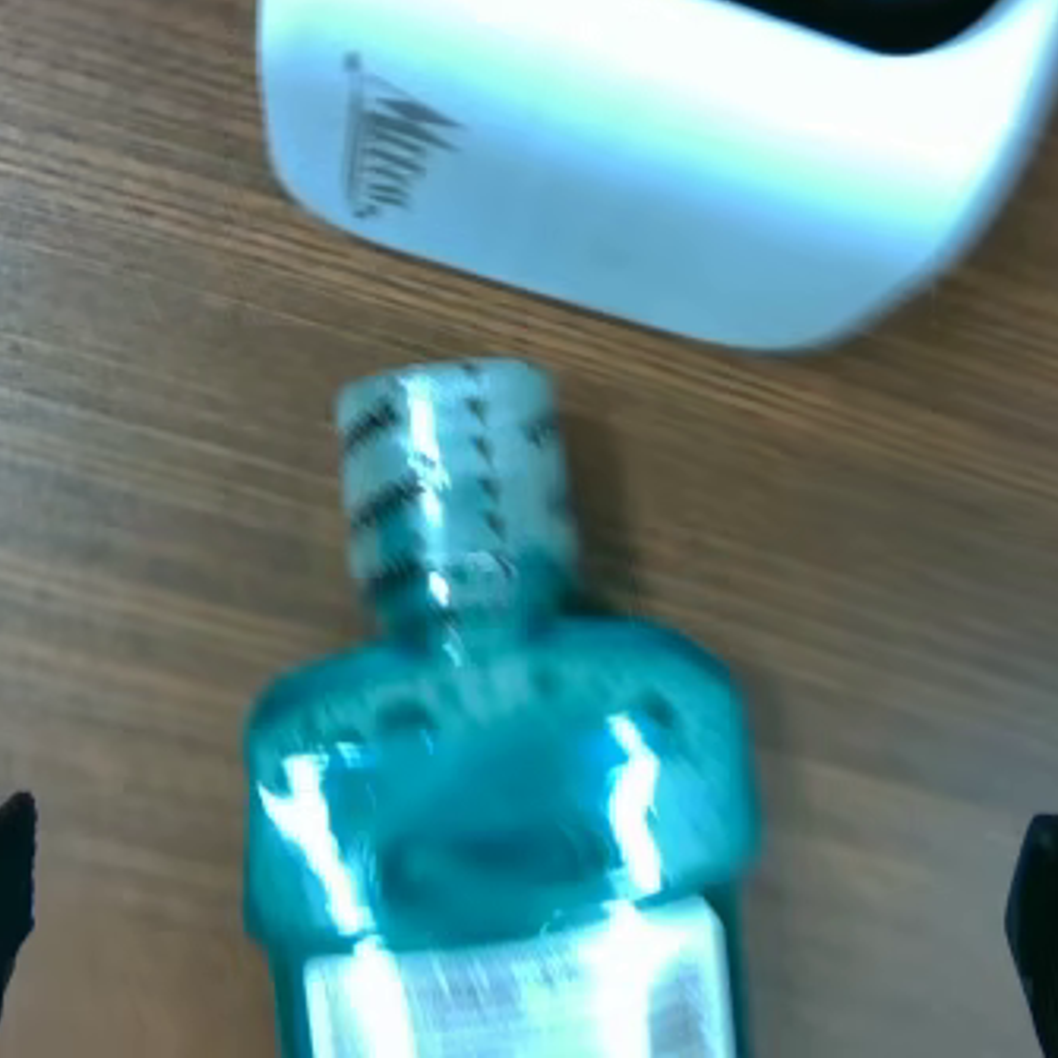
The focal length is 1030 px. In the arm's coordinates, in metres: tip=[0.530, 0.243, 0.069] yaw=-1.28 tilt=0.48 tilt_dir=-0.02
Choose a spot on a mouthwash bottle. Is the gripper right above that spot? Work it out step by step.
Mouthwash bottle: pixel (503, 806)
Where the gripper would land: (471, 760)
Error right in the image ~ 0.004 m
Error up in the image ~ -0.007 m
Image right, in the arm's axes = (cos(yaw), sin(yaw)) = (cos(-1.28), sin(-1.28)) = (0.287, -0.958)
Image up, in the arm's axes = (-sin(yaw), cos(yaw)) = (0.958, 0.287)
Move = error right * image right + error up * image up = 0.004 * (0.287, -0.958) + (-0.007) * (0.958, 0.287) = (-0.006, -0.006) m
New position = tip + move = (0.530, 0.243) + (-0.006, -0.006) = (0.524, 0.237) m
Distance to move = sqrt((-0.006)**2 + (-0.006)**2) = 0.008 m
Lined up (within 0.02 m)? 0.008 < 0.02, so yes
